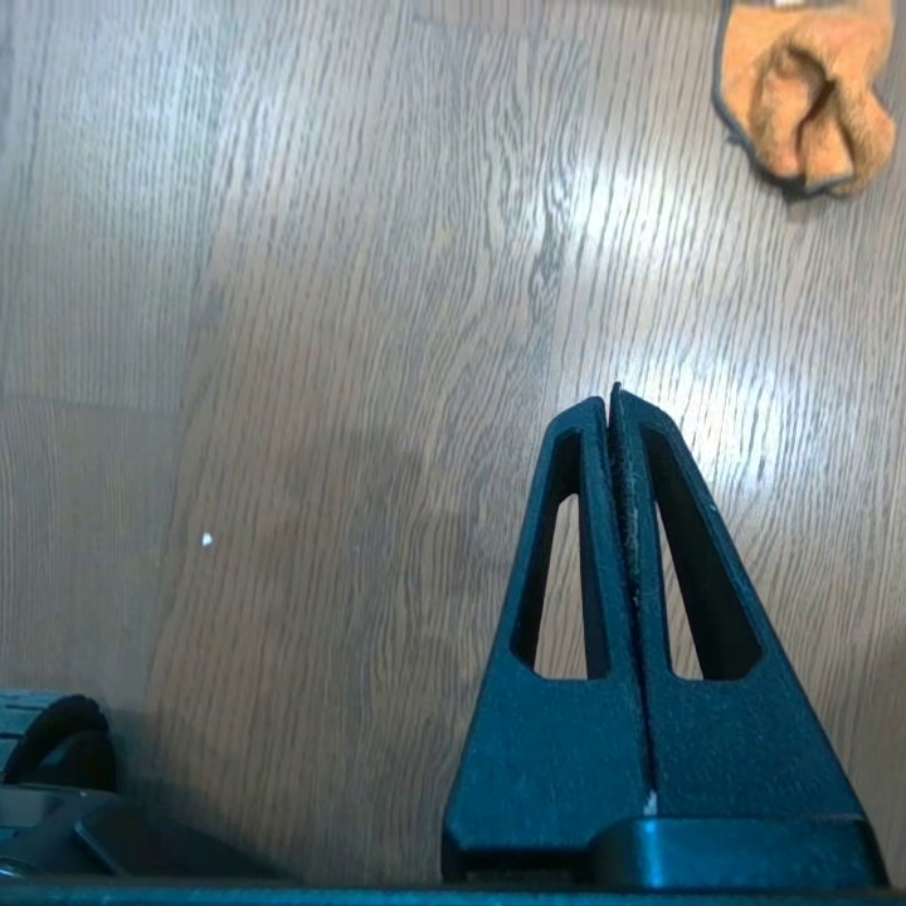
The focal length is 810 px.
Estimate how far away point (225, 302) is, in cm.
57.3
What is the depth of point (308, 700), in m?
0.574
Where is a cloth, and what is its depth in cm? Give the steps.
Position in the image: (805, 101)
Opposite edges: (714, 98), (880, 98)
Size in the image = 880 − 714 = 166 px
Actual size ≈ 11.1 cm
Distance = focal length × actual size / size in the image = 810 × 11.1 / 166 = 54.2 cm
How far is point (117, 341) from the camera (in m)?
0.573
